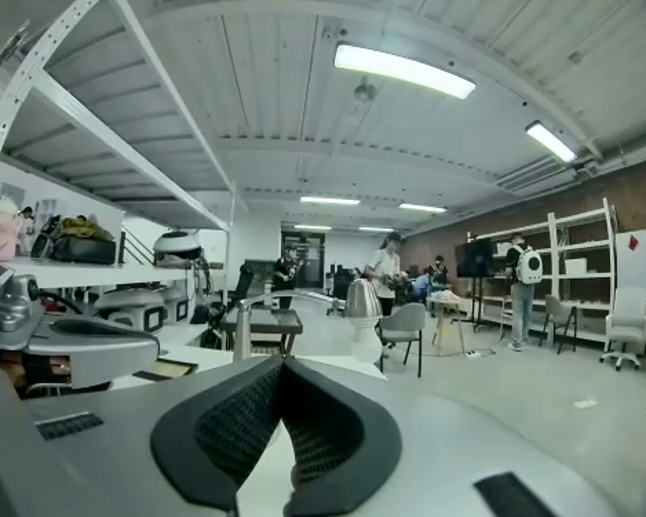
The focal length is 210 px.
Comparing the surface at <324, 277> with the surface at <167, 88>, the nearer to the camera is the surface at <167, 88>.
The surface at <307, 113> has a depth from the camera of 2.12 m.
In this image, the depth of the surface at <435, 292> is roughly 2.83 m.
Of the surface at <196, 319> and the surface at <320, 171>, the shallower in depth is the surface at <196, 319>.
Seen from the camera, the surface at <423, 224> lies at a depth of 5.32 m.
The surface at <307, 113> and the surface at <196, 319> sit about 2.43 m from each other.
